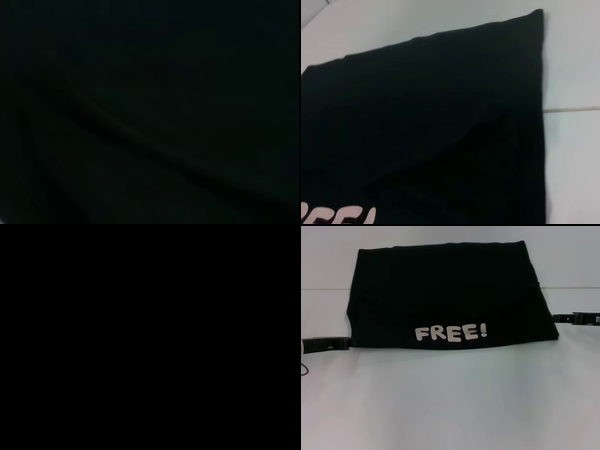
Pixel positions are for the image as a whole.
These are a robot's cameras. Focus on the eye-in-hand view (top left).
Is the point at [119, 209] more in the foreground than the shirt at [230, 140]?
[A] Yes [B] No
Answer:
A
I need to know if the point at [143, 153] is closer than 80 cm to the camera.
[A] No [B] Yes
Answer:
B
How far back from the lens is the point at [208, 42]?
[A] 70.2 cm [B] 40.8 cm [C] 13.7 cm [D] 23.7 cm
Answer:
B
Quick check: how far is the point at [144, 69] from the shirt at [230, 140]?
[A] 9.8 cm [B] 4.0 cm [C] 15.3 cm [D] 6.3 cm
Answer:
D
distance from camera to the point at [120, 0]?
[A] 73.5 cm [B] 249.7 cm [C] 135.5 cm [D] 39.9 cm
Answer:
D
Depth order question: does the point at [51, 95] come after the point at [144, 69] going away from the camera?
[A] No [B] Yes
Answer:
A
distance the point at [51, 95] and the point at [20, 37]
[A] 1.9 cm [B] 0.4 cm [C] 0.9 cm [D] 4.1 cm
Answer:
D
